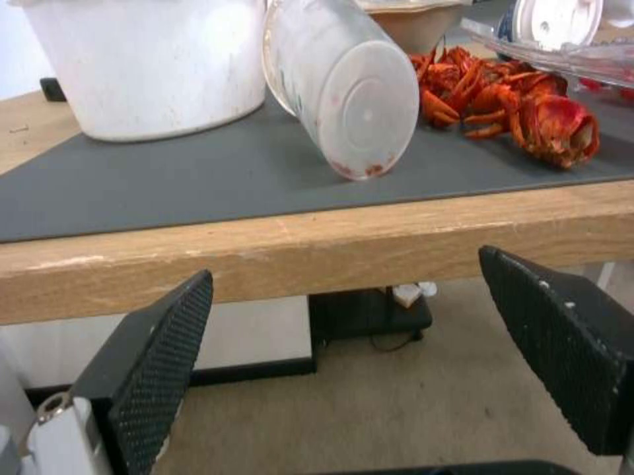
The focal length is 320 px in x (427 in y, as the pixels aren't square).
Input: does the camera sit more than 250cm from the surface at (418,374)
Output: no
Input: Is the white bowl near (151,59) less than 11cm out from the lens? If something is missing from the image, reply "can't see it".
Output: no
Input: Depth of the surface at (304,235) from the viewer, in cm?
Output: 14.6
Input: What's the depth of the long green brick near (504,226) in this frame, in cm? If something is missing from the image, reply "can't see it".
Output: can't see it
